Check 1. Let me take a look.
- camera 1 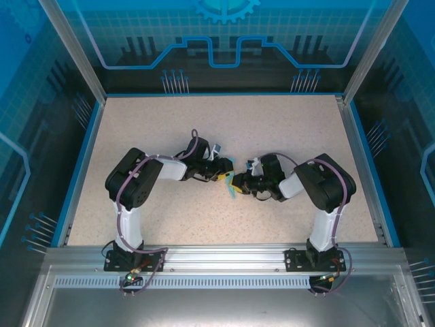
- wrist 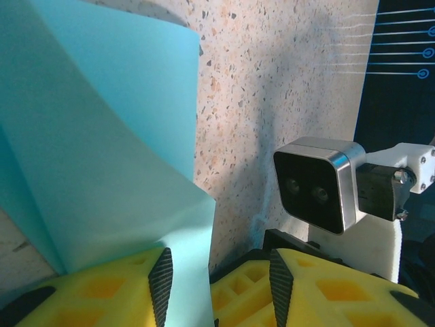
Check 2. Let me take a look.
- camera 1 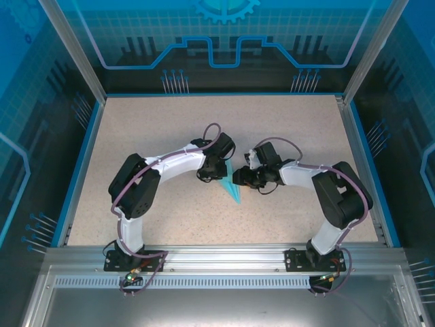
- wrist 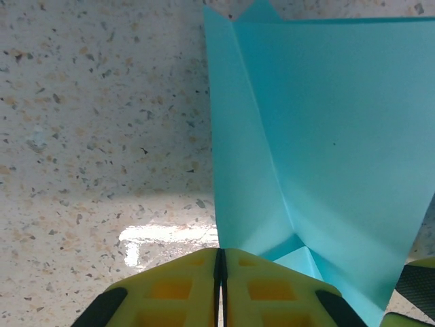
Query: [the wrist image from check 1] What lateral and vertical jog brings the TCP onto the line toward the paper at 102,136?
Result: 1.3 inches left, 1.8 inches up.
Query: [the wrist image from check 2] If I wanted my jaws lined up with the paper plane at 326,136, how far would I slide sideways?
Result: 1.8 inches right.
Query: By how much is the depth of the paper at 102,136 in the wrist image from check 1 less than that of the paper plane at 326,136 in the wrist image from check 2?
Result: 1.8 inches.
